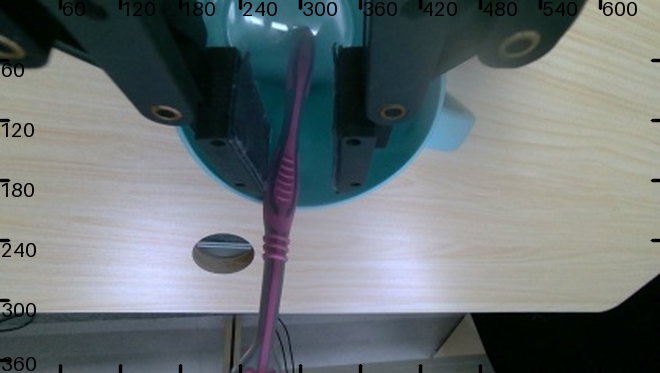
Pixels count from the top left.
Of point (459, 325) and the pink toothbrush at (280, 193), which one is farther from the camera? Point (459, 325)
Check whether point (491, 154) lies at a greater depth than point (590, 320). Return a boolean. False
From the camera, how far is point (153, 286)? 29.5 cm
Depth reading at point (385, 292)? 36.0 cm
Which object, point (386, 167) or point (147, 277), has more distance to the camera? Point (147, 277)
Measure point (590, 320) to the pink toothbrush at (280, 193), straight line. 130.8 cm
